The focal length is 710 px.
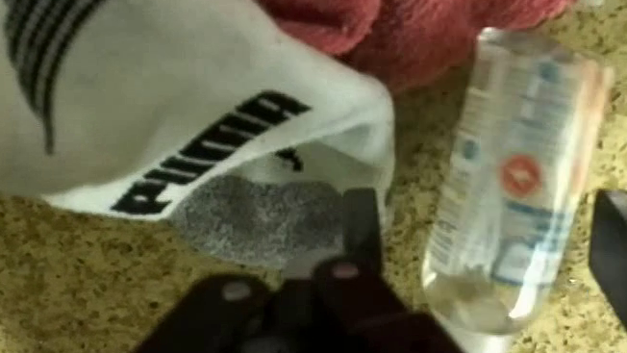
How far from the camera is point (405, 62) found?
179mm

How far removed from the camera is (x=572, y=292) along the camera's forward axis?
9.25 inches

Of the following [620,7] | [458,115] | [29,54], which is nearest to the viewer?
[29,54]

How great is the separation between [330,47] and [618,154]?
102mm

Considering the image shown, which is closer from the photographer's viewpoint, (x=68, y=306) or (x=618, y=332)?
(x=618, y=332)

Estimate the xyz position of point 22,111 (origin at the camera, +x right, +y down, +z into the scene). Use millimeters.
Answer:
(-47, -11, 118)

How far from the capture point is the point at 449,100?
0.208m

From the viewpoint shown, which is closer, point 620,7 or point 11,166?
point 11,166

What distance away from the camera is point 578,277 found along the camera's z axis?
23.2 cm

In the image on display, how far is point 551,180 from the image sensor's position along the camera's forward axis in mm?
150

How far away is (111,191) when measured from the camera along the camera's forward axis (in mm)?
167

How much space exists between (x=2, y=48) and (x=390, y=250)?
5.86 inches

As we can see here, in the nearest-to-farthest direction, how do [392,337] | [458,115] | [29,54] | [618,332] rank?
1. [392,337]
2. [29,54]
3. [458,115]
4. [618,332]

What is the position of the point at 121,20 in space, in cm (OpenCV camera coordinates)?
(-3.4, -2.8, 12.7)

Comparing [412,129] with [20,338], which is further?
[20,338]

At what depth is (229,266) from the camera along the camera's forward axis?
247 millimetres

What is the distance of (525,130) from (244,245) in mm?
103

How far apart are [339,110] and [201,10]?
5.0 cm

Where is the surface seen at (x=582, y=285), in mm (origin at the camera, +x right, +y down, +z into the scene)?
(91, 37, 233)

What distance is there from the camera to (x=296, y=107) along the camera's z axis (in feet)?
0.546

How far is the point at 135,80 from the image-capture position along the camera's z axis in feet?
0.445

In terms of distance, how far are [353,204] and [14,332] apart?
17.5 cm

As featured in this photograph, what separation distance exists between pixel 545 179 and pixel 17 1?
108 mm
